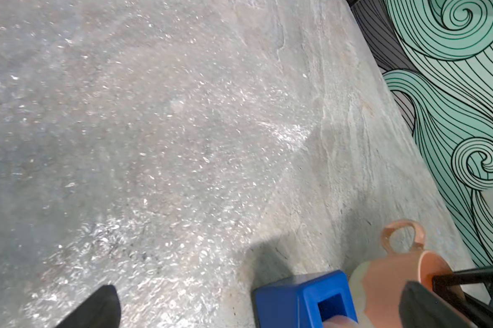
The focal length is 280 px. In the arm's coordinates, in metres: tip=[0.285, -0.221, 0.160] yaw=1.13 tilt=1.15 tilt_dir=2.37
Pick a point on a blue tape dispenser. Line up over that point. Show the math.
Blue tape dispenser: pixel (301, 320)
Spot straight below the gripper: (133, 310)
Offset right in the picture ≈ 0.109 m
Offset up in the picture ≈ -0.006 m
Picture right, in the arm's axes = (cos(yaw), sin(yaw)) = (cos(1.13), sin(1.13)) = (0.427, 0.904)
Picture up, in the arm's axes = (-sin(yaw), cos(yaw)) = (-0.904, 0.427)
Move = offset right * picture right + offset up * picture up = 0.109 * (0.427, 0.904) + (-0.006) * (-0.904, 0.427) = (0.052, 0.096) m
Goal = tip + move = (0.285, -0.221) + (0.052, 0.096) = (0.337, -0.125) m
Length of the move = sqrt(0.052^2 + 0.096^2) = 0.109 m
Lined up to begin with (within 0.02 m)? 0.109 >= 0.02, so no
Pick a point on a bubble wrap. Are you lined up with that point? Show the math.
Bubble wrap: pixel (123, 137)
Spot straight below the gripper: (133, 310)
Offset right in the picture ≈ -0.037 m
Offset up in the picture ≈ 0.121 m
Picture right, in the arm's axes = (cos(yaw), sin(yaw)) = (cos(1.13), sin(1.13)) = (0.427, 0.904)
Picture up, in the arm's axes = (-sin(yaw), cos(yaw)) = (-0.904, 0.427)
Move = offset right * picture right + offset up * picture up = -0.037 * (0.427, 0.904) + 0.121 * (-0.904, 0.427) = (-0.125, 0.018) m
Goal = tip + move = (0.285, -0.221) + (-0.125, 0.018) = (0.160, -0.203) m
Length of the move = sqrt((-0.125)^2 + 0.018^2) = 0.126 m
Lined up (within 0.02 m)? 0.126 >= 0.02, so no
